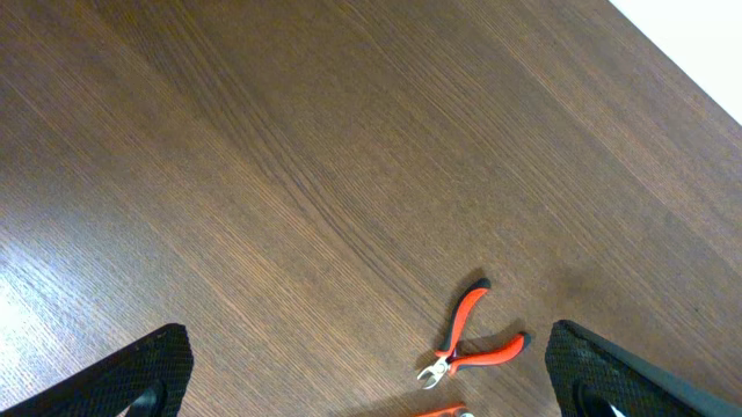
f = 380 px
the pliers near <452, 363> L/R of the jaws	right
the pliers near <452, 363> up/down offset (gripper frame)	down by 20 centimetres
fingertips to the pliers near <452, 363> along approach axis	17 centimetres
